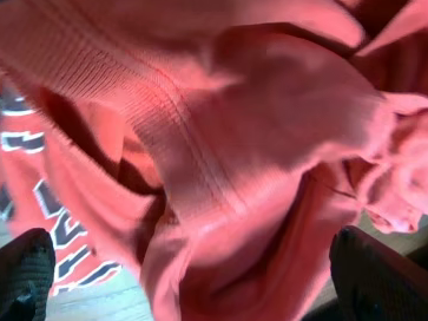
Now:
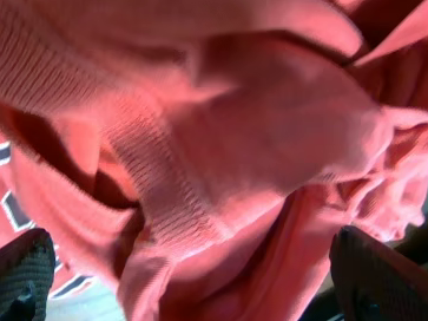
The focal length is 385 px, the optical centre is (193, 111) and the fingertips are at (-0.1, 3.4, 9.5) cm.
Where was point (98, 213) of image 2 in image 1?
[122, 196]
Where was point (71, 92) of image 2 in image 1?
[100, 78]
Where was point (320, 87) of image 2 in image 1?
[323, 76]
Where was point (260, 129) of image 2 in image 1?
[268, 114]
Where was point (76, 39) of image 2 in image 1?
[105, 31]
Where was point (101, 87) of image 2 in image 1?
[126, 74]
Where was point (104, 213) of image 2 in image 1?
[128, 196]
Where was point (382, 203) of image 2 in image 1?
[391, 190]
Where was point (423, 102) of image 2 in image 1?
[424, 88]
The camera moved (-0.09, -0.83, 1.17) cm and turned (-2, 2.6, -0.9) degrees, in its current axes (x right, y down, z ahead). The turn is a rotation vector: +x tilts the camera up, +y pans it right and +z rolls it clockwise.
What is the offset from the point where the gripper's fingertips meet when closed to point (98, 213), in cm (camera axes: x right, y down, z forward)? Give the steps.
Same point in image 1: (122, 196)
Lens distortion: small
Corrected for the turn = (122, 196) rotated by (2, -2.6, 0.9) degrees = (103, 181)
Disparity in y = 181 - 213 = -32 px
Pixels from centre = 181 - 111 = 70 px
Depth = (focal length * move down - pixels from centre * move ahead) / disparity = (385 * (-0.83) - 70 * 1.17) / (-32) = (-319.55 - 81.9) / (-32) = -401.45 / (-32) = 12.5 cm
Right of the camera = (x - centre x) * depth / focal length = (98 - 193) * 12.5 / 385 = -3.1 cm
Down from the camera = (y - centre y) * depth / focal length = (213 - 111) * 12.5 / 385 = 3.3 cm
From the fingertips = (right, down, depth) - fingertips = (-3.1, 3.3, 12.5) - (-0.1, 3.4, 9.5) = (-3.0, -0.1, 3.0) cm
Would the fingertips close on that exact spot? no
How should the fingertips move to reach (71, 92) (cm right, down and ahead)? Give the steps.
Same point in image 1: (100, 78)
Lens distortion: small
Corrected for the turn = (100, 78) rotated by (2, -2.6, 0.9) degrees = (82, 62)
Disparity in y = 62 - 92 = -30 px
Pixels from centre = 62 - 111 = -49 px
Depth = (focal length * move down - pixels from centre * move ahead) / disparity = (385 * (-0.83) - (-49) * 1.17) / (-30) = (-319.55 - (-57.33)) / (-30) = -262.22 / (-30) = 8.7 cm
Right of the camera = (x - centre x) * depth / focal length = (71 - 193) * 8.7 / 385 = -2.8 cm
Down from the camera = (y - centre y) * depth / focal length = (92 - 111) * 8.7 / 385 = -0.4 cm
From the fingertips = (right, down, depth) - fingertips = (-2.8, -0.4, 8.7) - (-0.1, 3.4, 9.5) = (-2.7, -3.8, -0.8) cm
Would the fingertips close on that exact spot? no
